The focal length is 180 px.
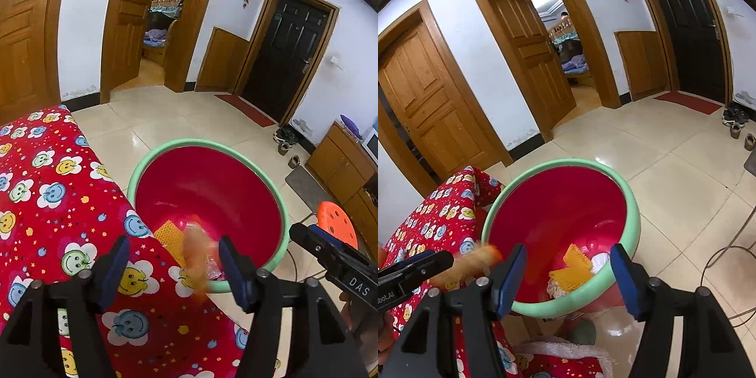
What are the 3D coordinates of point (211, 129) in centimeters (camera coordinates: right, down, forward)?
(19.5, -50.3, 145.0)

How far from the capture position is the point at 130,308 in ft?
0.384

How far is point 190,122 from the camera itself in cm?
144.3

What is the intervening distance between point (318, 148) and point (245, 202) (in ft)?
5.183

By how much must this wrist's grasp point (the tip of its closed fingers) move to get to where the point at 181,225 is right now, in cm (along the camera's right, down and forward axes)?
(-1.0, 5.9, 33.6)

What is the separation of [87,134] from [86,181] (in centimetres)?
111.7

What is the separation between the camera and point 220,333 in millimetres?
118

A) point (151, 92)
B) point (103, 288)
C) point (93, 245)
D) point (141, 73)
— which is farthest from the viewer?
point (141, 73)

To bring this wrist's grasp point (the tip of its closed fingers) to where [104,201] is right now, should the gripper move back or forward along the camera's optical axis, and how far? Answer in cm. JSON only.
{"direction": "forward", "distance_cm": 4.4}

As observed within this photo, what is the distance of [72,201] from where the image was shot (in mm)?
162

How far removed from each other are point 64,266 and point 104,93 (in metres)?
1.587

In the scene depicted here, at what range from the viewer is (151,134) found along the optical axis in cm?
120.6

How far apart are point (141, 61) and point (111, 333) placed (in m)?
3.638

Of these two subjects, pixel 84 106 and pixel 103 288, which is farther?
pixel 84 106

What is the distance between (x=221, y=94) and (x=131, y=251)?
97.75 inches

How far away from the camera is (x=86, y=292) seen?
0.058 m

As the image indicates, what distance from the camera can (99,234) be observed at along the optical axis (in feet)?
0.493

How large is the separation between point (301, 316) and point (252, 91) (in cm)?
275.2

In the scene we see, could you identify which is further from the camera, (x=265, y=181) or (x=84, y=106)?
(x=84, y=106)

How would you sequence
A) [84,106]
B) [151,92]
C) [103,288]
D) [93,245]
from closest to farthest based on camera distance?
[103,288]
[93,245]
[84,106]
[151,92]

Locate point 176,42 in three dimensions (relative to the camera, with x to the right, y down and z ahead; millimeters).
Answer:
(-100, -1615, 1478)

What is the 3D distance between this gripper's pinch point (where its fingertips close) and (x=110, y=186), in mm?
107

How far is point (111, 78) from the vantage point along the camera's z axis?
1.479 m

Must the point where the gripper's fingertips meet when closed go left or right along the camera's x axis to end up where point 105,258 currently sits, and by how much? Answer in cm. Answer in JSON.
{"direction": "left", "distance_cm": 3.4}

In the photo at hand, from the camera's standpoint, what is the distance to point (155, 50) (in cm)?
251.8

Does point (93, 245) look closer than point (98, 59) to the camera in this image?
Yes

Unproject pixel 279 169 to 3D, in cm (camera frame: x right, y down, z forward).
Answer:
(75.6, -16.7, 135.3)
